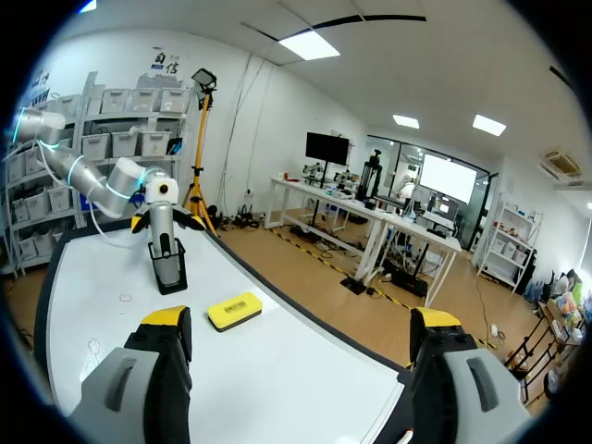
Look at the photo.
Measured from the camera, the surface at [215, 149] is 232 centimeters away.
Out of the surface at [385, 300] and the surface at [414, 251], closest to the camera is the surface at [385, 300].
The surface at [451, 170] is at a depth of 149 centimeters.
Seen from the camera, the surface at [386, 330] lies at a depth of 131 centimeters.
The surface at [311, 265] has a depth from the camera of 210 centimeters.
